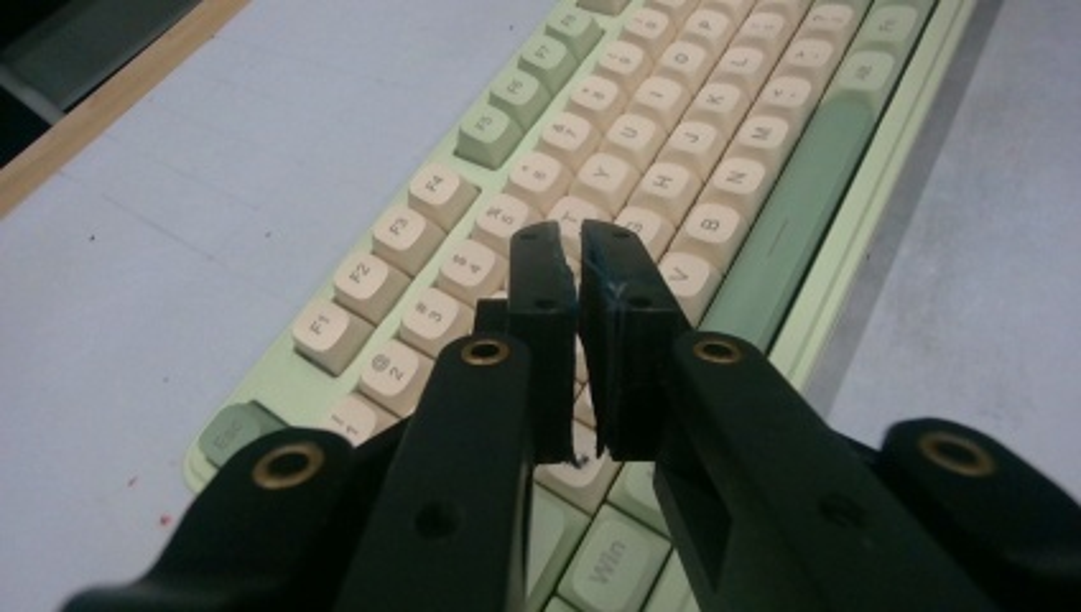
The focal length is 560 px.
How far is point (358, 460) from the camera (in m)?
0.061
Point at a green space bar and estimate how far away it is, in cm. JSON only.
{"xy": [755, 294], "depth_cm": 14.5}
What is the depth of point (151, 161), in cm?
29.5
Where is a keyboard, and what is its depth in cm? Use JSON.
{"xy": [707, 121], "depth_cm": 17.9}
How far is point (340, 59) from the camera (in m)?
0.302
